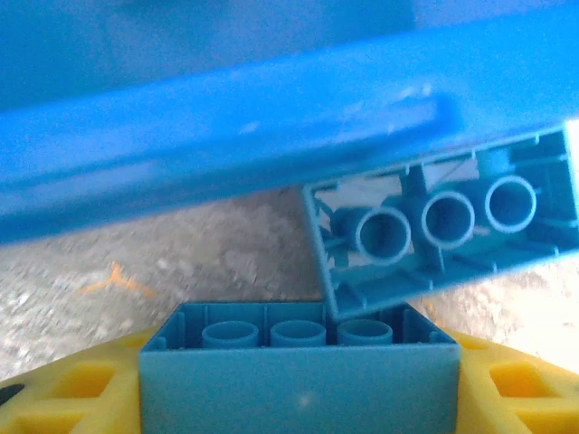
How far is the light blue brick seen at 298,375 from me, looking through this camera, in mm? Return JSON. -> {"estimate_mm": 66}
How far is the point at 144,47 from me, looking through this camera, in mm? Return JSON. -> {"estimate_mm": 93}
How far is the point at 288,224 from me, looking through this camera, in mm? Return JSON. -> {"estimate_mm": 101}
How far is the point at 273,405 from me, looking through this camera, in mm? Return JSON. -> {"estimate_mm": 66}
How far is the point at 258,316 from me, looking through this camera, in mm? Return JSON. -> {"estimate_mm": 92}
